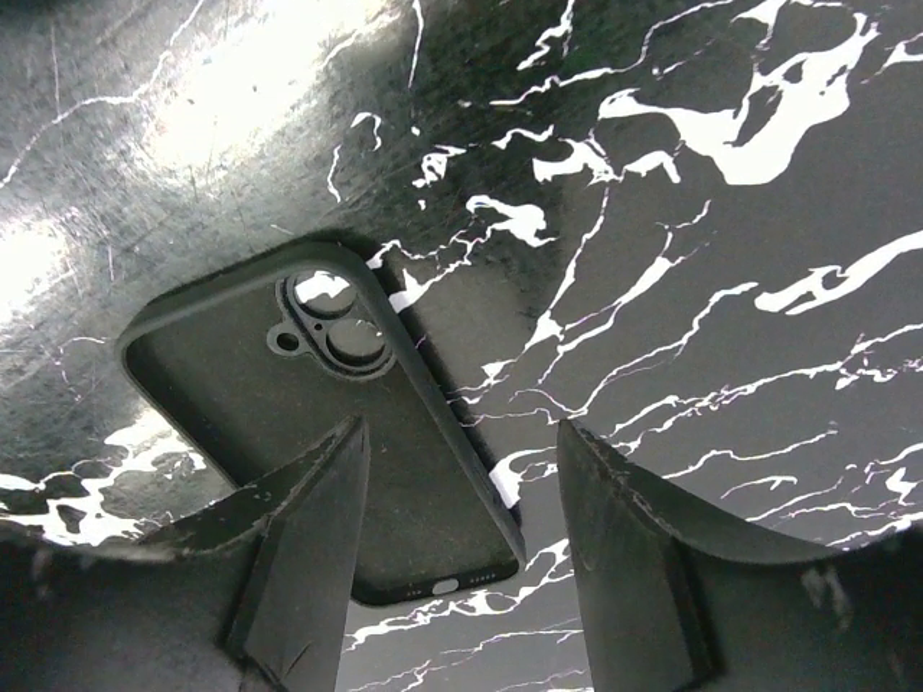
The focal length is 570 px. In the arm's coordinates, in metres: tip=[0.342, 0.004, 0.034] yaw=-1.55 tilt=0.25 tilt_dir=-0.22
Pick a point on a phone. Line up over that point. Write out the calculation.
Phone: at (232, 381)
Where the gripper would land: (456, 366)
Offset right in the picture ≈ -0.067 m
Offset up in the picture ≈ -0.004 m
Picture right, in the arm's axes = (cos(yaw), sin(yaw)) = (cos(-1.55), sin(-1.55)) = (0.021, -1.000)
Picture up, in the arm's axes = (-sin(yaw), cos(yaw)) = (1.000, 0.021)
Move = offset right * picture right + offset up * picture up = -0.067 * (0.021, -1.000) + (-0.004) * (1.000, 0.021) = (-0.005, 0.067) m
Target = tip + move = (0.342, 0.004) + (-0.005, 0.067) = (0.337, 0.071) m
Distance to move = sqrt((-0.005)^2 + 0.067^2) = 0.067 m
Lined up before the move (within 0.02 m)? 0.067 >= 0.02, so no
